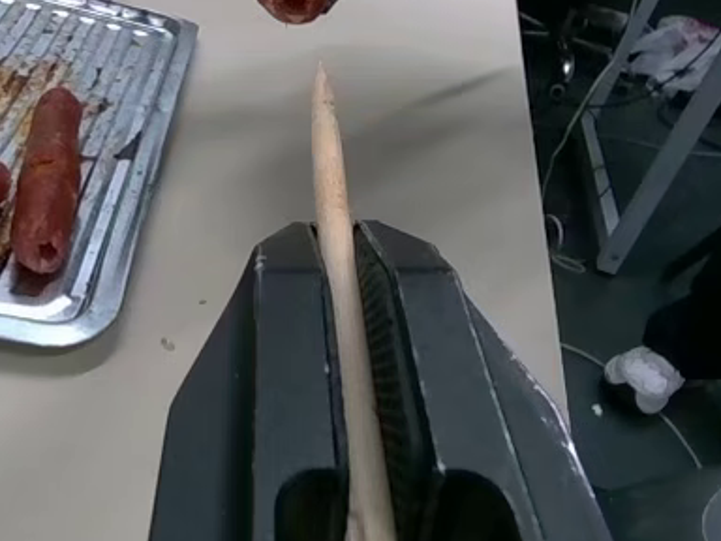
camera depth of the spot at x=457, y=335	7.3 centimeters
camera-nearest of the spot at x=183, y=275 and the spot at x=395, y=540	the spot at x=395, y=540
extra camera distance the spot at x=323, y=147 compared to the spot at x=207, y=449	6.5 centimeters
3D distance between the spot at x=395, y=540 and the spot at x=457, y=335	1.9 centimeters
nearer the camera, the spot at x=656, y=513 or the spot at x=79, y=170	the spot at x=79, y=170
